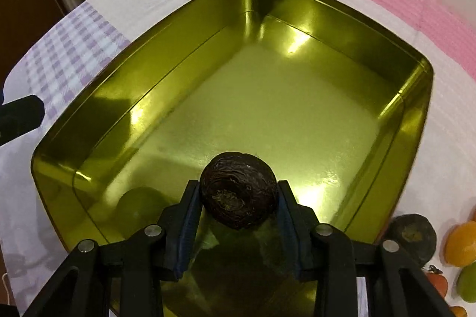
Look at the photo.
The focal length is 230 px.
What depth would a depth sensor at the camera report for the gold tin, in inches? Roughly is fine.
about 5 inches
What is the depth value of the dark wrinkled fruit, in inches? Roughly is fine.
about 4 inches
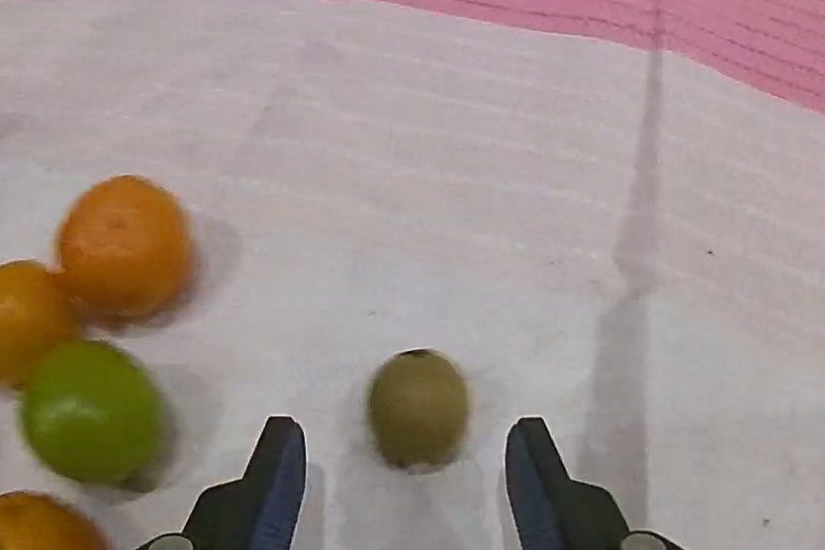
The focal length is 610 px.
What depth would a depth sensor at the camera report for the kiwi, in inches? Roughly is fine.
about 5 inches
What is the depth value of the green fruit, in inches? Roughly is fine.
about 5 inches
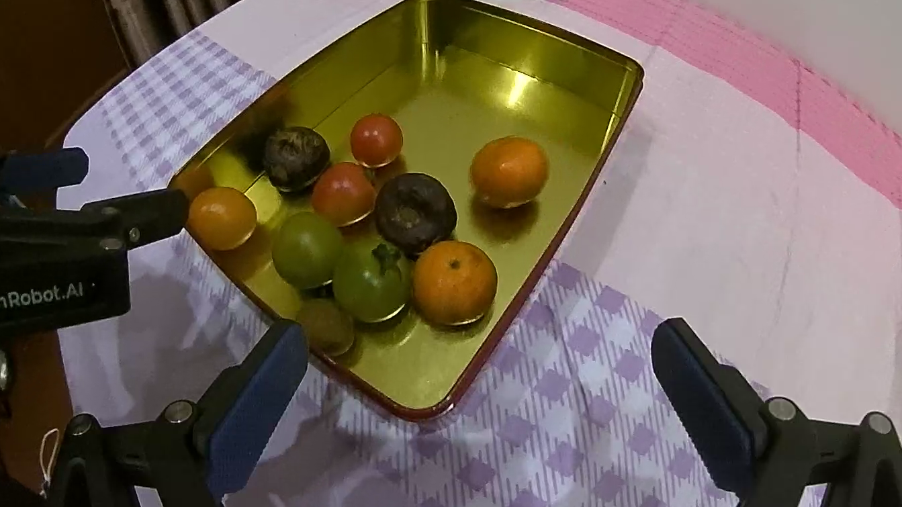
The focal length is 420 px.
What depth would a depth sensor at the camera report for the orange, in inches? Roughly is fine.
about 8 inches
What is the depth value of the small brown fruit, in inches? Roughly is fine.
about 6 inches
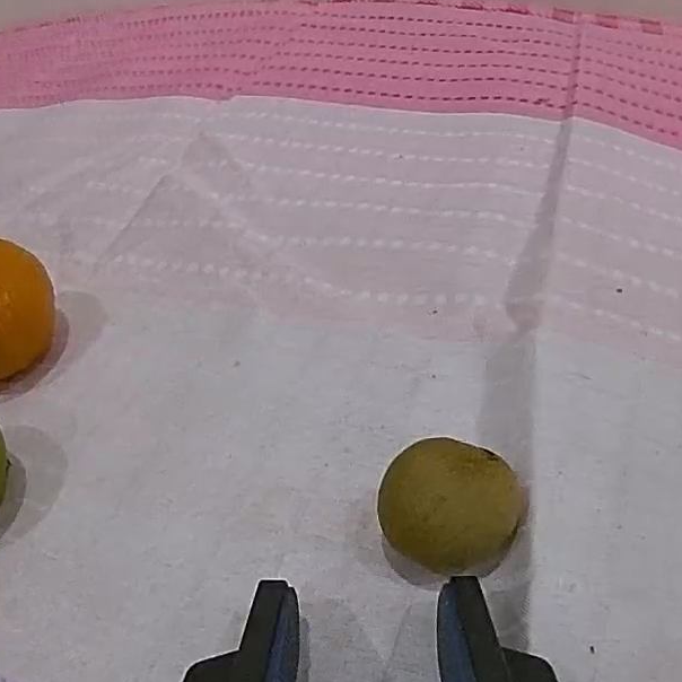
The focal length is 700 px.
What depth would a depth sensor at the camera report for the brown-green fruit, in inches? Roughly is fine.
about 5 inches
